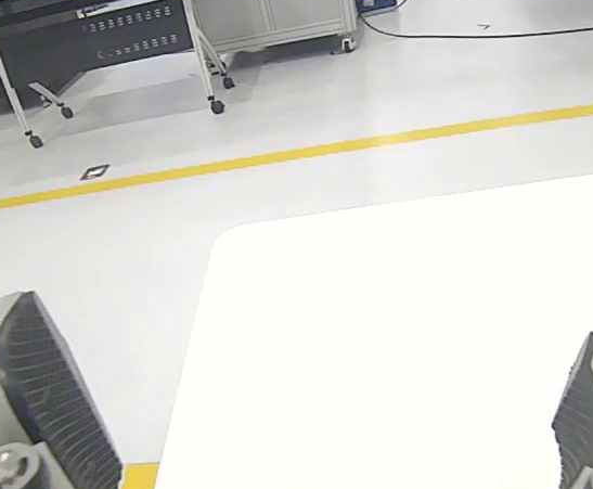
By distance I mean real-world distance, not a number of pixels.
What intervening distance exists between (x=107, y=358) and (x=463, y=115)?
5.527ft

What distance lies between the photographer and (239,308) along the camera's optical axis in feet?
1.404

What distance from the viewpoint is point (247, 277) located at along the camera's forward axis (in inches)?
17.95

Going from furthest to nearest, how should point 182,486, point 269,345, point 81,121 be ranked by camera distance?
1. point 81,121
2. point 269,345
3. point 182,486

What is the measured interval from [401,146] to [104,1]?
1653 mm

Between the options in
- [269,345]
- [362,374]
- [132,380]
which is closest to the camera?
[362,374]

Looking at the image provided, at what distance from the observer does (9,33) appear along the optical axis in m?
2.763

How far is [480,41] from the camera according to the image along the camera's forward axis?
2.842m

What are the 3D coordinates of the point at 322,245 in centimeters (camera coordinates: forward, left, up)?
(46.9, -2.4, -0.1)

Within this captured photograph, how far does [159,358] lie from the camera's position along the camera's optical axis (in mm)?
1433

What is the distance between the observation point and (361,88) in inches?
104.45

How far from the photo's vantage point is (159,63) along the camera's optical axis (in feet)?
12.102

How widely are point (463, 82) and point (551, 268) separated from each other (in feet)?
7.526

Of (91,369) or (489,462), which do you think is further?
(91,369)

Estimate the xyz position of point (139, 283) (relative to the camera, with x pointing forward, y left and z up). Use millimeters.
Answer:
(1737, 514, -130)

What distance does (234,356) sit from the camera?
0.389 meters

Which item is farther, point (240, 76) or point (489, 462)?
point (240, 76)

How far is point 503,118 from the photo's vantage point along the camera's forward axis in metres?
2.136

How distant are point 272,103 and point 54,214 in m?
1.162

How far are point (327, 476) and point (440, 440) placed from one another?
0.236ft

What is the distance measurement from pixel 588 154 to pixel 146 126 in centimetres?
207.4

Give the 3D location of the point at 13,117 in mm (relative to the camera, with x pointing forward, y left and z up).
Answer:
(3420, 1754, 780)
